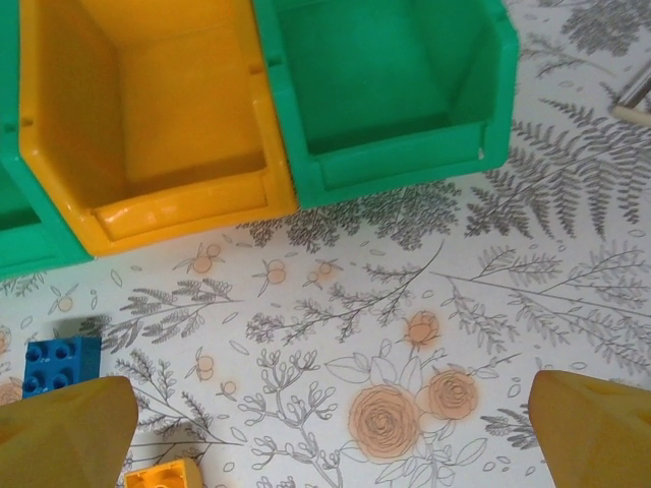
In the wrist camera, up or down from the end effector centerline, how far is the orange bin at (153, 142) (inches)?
Up by 0.8 inches.
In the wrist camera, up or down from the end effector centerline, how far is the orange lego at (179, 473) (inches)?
Down by 4.9 inches.
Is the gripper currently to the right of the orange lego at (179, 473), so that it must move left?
Yes.
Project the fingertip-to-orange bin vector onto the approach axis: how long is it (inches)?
8.0 inches.
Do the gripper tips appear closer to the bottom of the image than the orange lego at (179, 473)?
No.
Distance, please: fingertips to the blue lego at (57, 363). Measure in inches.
7.8 inches.
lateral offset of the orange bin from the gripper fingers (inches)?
Left by 4.7 inches.
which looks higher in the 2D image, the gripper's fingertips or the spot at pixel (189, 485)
The gripper's fingertips.
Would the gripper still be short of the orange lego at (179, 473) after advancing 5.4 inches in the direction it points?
No.
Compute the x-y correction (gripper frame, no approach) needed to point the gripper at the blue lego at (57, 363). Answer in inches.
Left by 5.9 inches, then down by 3.2 inches.
